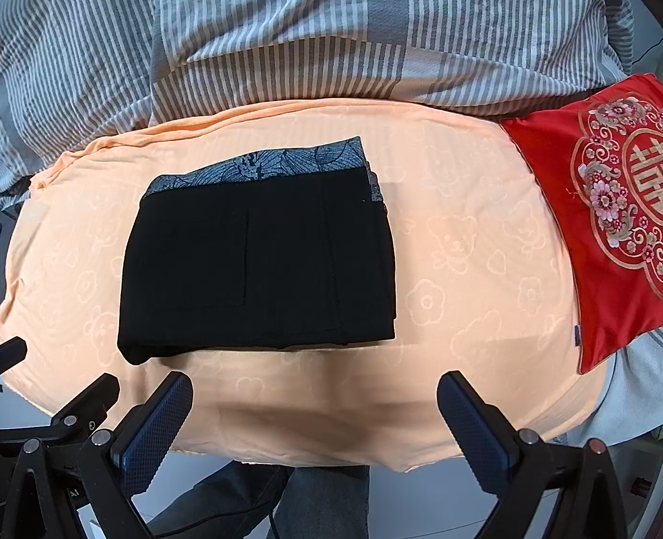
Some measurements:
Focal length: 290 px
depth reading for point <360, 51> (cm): 30
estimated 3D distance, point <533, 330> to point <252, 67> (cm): 49
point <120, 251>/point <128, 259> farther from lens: point <120, 251>
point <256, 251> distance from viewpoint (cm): 25
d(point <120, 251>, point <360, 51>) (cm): 43
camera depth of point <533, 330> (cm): 28
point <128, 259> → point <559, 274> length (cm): 51
